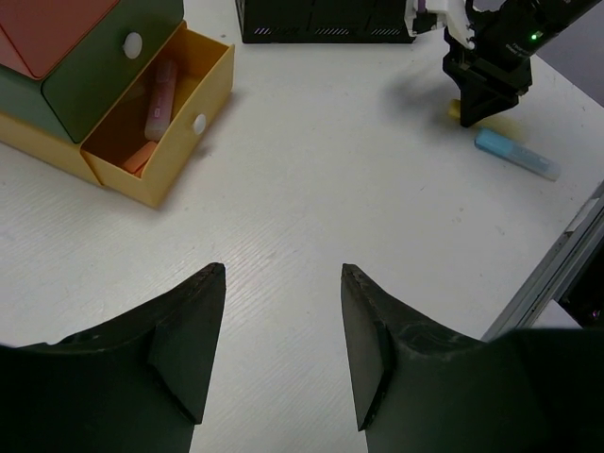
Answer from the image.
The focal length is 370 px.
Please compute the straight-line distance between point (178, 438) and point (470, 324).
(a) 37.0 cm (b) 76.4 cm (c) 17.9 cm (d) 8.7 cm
a
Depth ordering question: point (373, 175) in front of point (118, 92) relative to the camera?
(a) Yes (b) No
b
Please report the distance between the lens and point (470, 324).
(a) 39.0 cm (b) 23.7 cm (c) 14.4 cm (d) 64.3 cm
a
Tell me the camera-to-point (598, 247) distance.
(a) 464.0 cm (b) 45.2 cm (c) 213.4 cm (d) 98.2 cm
b
